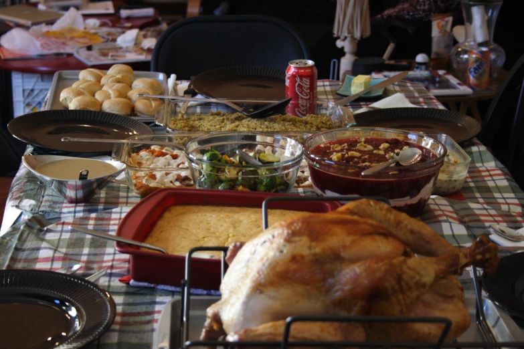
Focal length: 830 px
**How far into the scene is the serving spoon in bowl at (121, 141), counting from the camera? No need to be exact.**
1464 millimetres

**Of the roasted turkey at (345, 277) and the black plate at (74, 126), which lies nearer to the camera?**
The roasted turkey

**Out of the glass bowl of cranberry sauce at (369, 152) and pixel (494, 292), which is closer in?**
Pixel (494, 292)

